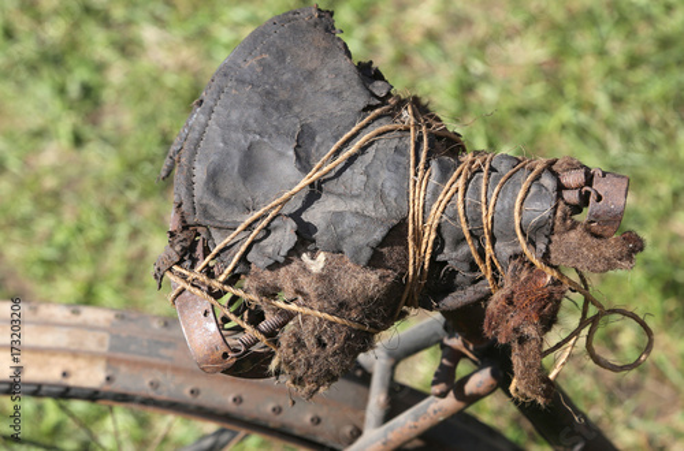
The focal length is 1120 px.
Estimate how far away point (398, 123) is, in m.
0.637
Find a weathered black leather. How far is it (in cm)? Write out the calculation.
Location: (297, 131)
Edge pixels: (193, 110), (546, 238)
Size in pixels = sqrt((546 - 193)**2 + (238 - 110)**2) = 375 px
Real size ~ 21.2 cm
Depth = focal length * real size / size in pixels = 1120 * 21.2 / 375 = 63.3 cm
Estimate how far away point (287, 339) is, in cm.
62.2
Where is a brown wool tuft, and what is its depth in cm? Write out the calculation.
Location: (335, 297)
Edge pixels: (279, 371), (400, 227)
Size in pixels = sqrt((400 - 279)**2 + (371 - 227)**2) = 188 px
Real size ~ 10.5 cm
Depth = focal length * real size / size in pixels = 1120 * 10.5 / 188 = 62.6 cm
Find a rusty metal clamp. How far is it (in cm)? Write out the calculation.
Location: (215, 342)
Edge pixels: (174, 287), (261, 377)
Size in pixels = sqrt((261 - 174)**2 + (377 - 287)**2) = 125 px
Real size ~ 7.2 cm
Depth = focal length * real size / size in pixels = 1120 * 7.2 / 125 = 64.5 cm
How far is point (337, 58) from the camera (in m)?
0.654
